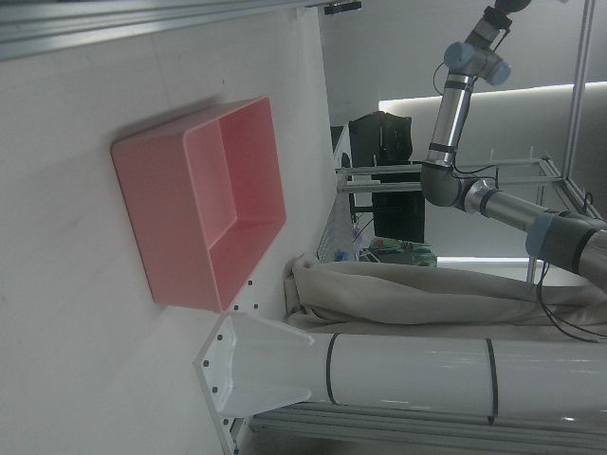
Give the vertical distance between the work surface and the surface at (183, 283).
~0.056m.
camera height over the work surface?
~0.347m.
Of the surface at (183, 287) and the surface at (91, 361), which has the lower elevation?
The surface at (91, 361).
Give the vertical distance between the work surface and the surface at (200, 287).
~0.078m.
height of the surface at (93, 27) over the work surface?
~0.171m.
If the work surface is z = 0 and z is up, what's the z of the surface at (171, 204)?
~0.067m.
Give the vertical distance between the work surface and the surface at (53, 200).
~0.000m.
